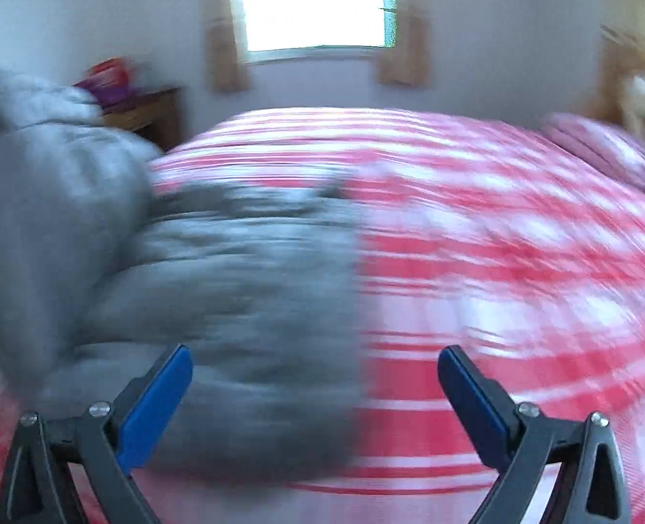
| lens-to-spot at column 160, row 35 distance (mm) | 1566 |
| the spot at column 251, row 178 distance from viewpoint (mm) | 444 |
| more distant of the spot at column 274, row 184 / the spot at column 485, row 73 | spot at column 485, row 73 |
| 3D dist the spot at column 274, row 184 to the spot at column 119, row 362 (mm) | 322 |
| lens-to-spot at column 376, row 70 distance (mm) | 1672 |
